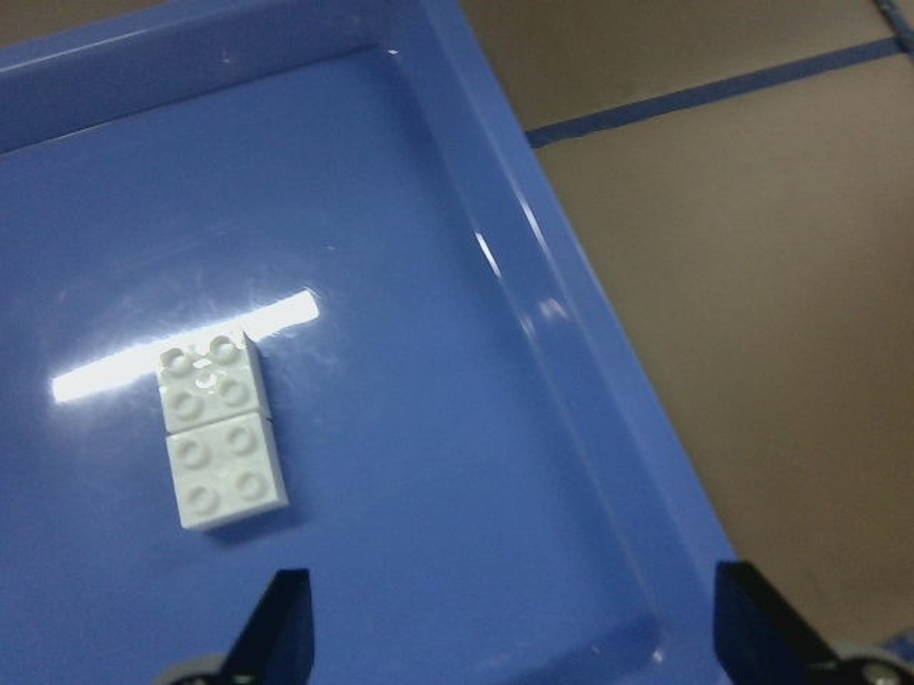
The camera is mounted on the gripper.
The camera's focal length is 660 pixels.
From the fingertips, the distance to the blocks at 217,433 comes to 12 centimeters.
